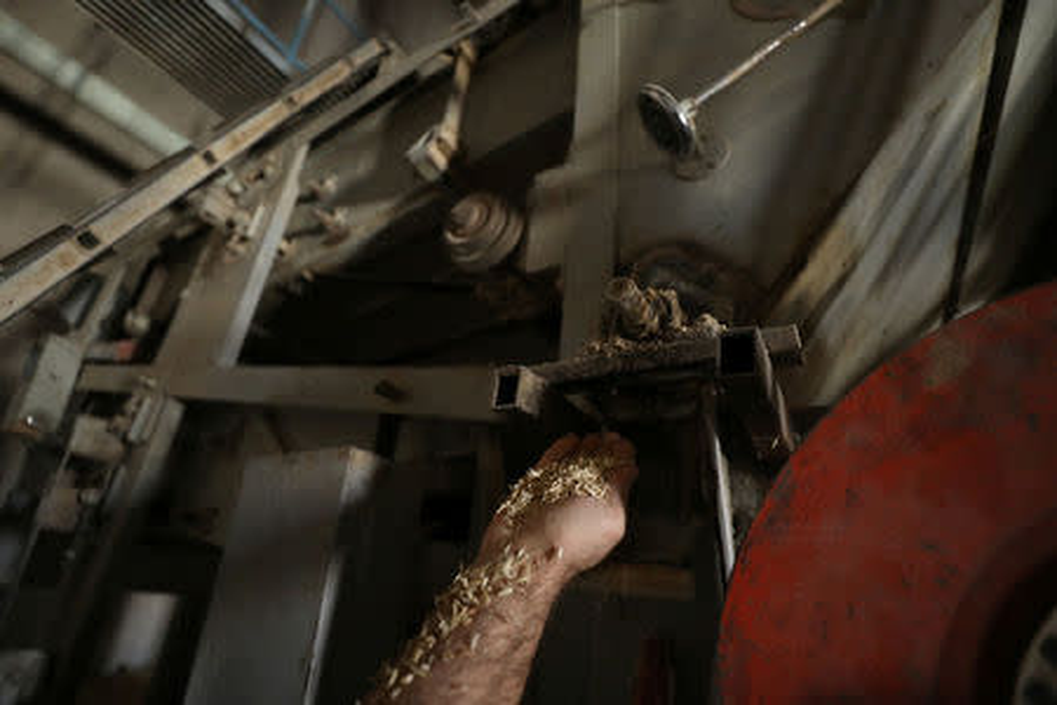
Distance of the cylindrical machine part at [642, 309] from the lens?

70.8 cm

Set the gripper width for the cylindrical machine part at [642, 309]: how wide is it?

5.5 cm

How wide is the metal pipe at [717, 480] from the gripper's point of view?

2.7 cm

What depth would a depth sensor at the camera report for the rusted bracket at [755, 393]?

64.3 cm

